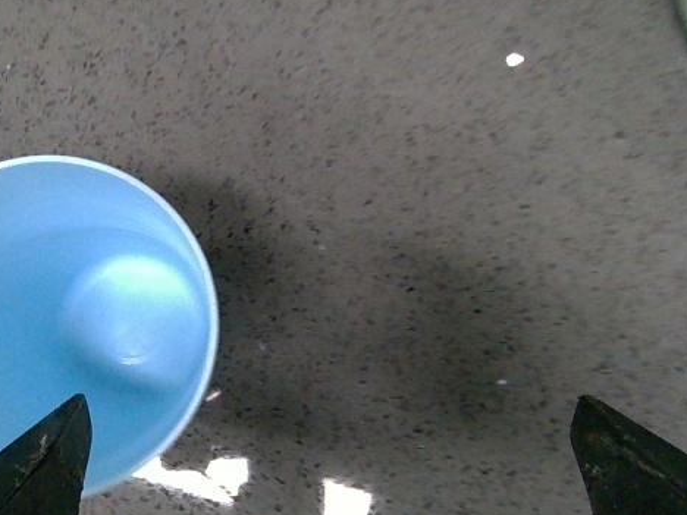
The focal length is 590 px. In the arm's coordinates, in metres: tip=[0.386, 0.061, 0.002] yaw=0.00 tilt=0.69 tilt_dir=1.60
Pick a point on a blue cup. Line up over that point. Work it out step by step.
Blue cup: at (110, 273)
Spot straight below the gripper: (299, 394)
Gap right in the image ≈ -0.067 m
Gap up in the image ≈ 0.041 m
Image right, in the arm's axes = (cos(yaw), sin(yaw)) = (cos(0.00), sin(0.00)) = (1.000, 0.000)
Image up, in the arm's axes = (-sin(yaw), cos(yaw)) = (0.000, 1.000)
Move = gap right × image right + gap up × image up = -0.067 × (1.000, 0.000) + 0.041 × (0.000, 1.000) = (-0.067, 0.041) m
New position = tip + move = (0.386, 0.061) + (-0.067, 0.041) = (0.319, 0.102) m
Distance to move = √((-0.067)² + 0.041²) = 0.079 m
Lined up already (within 0.02 m)? 0.079 ≥ 0.02, so no
